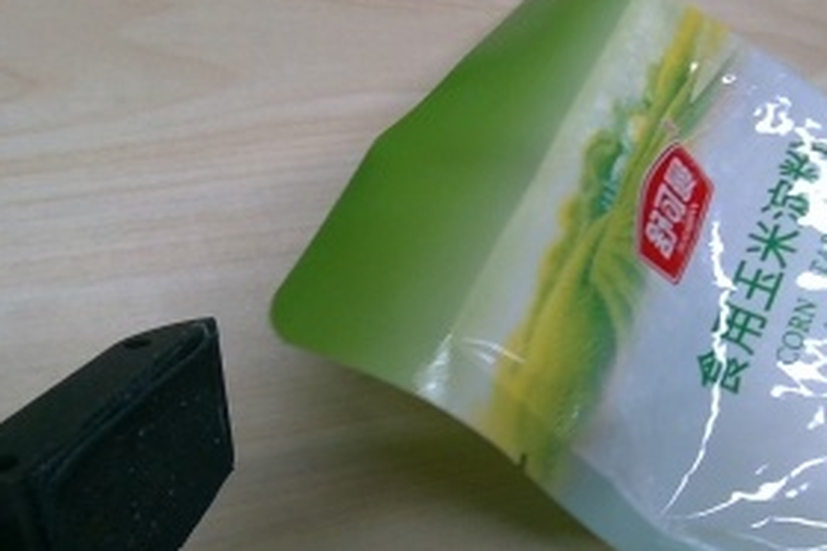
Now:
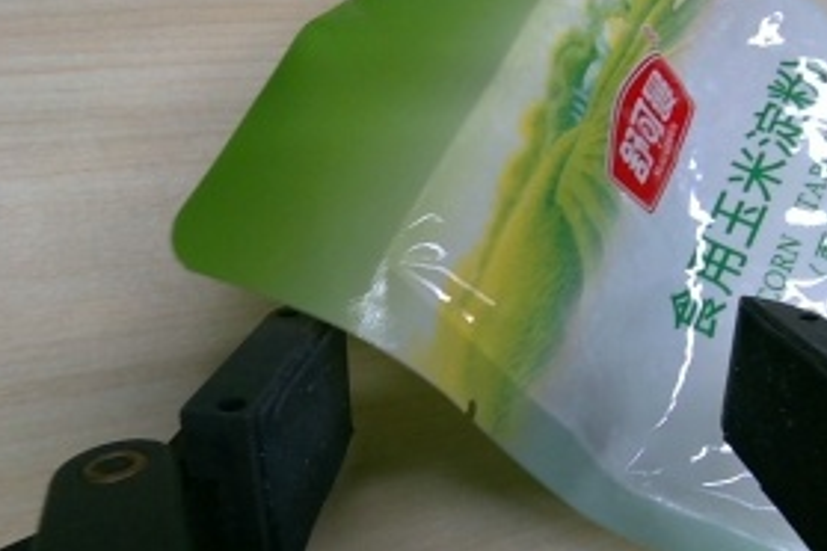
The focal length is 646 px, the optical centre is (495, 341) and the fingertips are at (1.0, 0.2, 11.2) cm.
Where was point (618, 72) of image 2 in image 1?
[642, 163]
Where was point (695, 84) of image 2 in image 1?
[712, 167]
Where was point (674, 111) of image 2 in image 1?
[694, 192]
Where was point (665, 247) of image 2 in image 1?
[691, 314]
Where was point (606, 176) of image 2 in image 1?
[634, 254]
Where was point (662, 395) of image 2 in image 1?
[692, 446]
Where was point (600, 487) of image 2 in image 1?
[639, 531]
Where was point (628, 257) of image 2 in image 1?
[657, 325]
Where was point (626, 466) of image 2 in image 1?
[662, 511]
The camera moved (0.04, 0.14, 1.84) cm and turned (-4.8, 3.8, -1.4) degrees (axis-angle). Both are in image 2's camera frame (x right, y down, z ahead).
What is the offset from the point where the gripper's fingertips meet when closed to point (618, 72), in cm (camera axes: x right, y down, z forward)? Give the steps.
Same point in image 1: (642, 163)
Lens distortion: small
Corrected for the turn = (642, 163) rotated by (4.8, -3.8, 1.4) degrees = (606, 109)
Disparity in y = 109 − 72 = 37 px
Pixels from centre = 109 − 341 = -232 px
Depth = (focal length × move down − pixels from centre × move ahead) ÷ disparity = (646 × 0.14 − (-232) × 1.84) ÷ 37 = (90.44 − (-426.88)) ÷ 37 = 517.32 ÷ 37 = 14.0 cm
Right of the camera = (x − centre x) × depth ÷ focal length = (618 − 495) × 14.0 ÷ 646 = 2.7 cm
Down from the camera = (y − centre y) × depth ÷ focal length = (72 − 341) × 14.0 ÷ 646 = -5.8 cm
From the fingertips = (right, down, depth) − fingertips = (2.7, -5.8, 14.0) − (1.0, 0.2, 11.2) = (1.7, -6.0, 2.8) cm
Is that point where the fingertips would close? no
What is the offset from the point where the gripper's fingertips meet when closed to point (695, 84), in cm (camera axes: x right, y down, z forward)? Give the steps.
Same point in image 1: (712, 167)
Lens distortion: small
Corrected for the turn = (712, 167) rotated by (4.8, -3.8, 1.4) degrees = (675, 117)
Disparity in y = 117 − 84 = 33 px
Pixels from centre = 117 − 341 = -224 px
Depth = (focal length × move down − pixels from centre × move ahead) ÷ disparity = (646 × 0.14 − (-224) × 1.84) ÷ 33 = (90.44 − (-412.16)) ÷ 33 = 502.6 ÷ 33 = 15.2 cm
Right of the camera = (x − centre x) × depth ÷ focal length = (695 − 495) × 15.2 ÷ 646 = 4.7 cm
Down from the camera = (y − centre y) × depth ÷ focal length = (84 − 341) × 15.2 ÷ 646 = -6.0 cm
From the fingertips = (right, down, depth) − fingertips = (4.7, -6.0, 15.2) − (1.0, 0.2, 11.2) = (3.7, -6.2, 4.0) cm
Is that point where the fingertips would close? no
